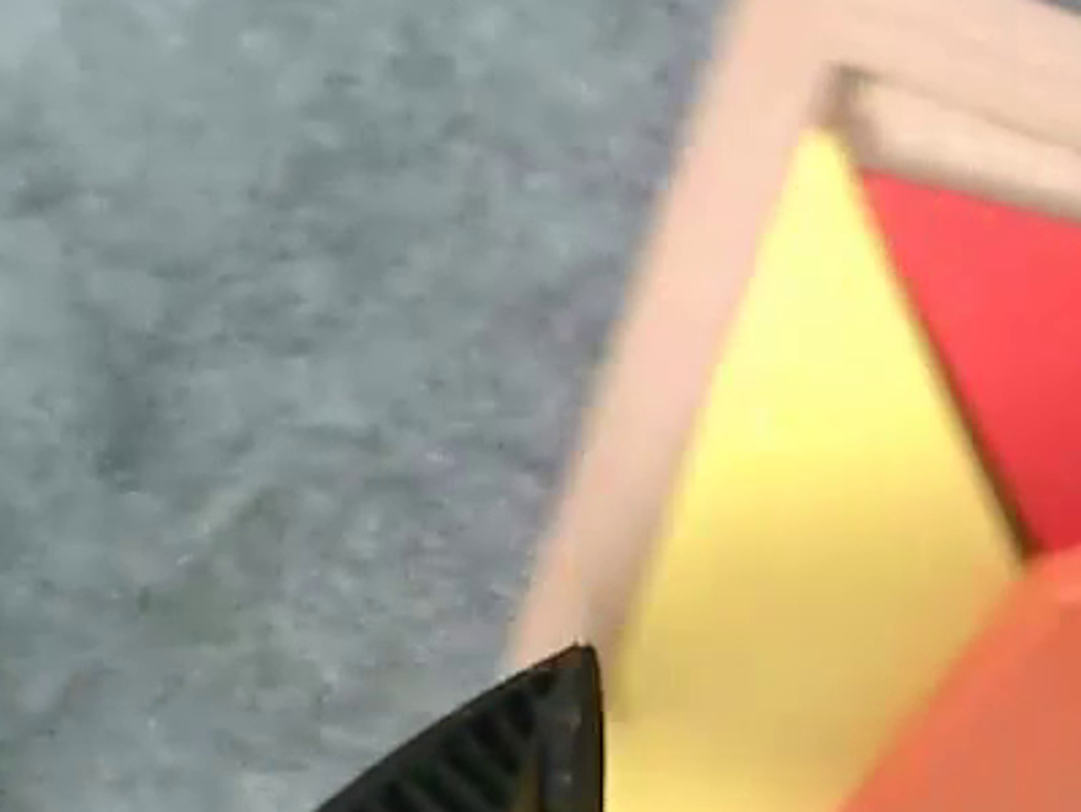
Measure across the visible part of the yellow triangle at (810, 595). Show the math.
Real size ≈ 3.4 cm
Edge pixels: (660, 538), (955, 650)
Size in the image = √((955 - 660)² + (650 - 538)²) = 316 px
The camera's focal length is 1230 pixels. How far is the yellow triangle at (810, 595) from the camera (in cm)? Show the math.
Depth = focal length · real size / size in the image = 1230 · 3.4 / 316 = 13.2 cm
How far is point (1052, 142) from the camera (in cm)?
11.6
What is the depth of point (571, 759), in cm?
11.2
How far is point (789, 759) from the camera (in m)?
0.139
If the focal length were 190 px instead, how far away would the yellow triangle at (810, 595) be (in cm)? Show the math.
Depth = focal length · real size / size in the image = 190 · 3.4 / 316 = 2.0 cm
